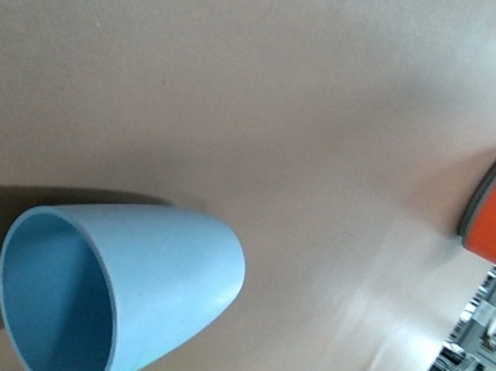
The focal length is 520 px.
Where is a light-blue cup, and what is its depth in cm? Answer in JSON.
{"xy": [147, 281], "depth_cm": 18.0}
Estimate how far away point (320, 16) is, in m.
0.276
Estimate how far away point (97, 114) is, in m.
0.210
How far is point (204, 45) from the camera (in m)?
0.230
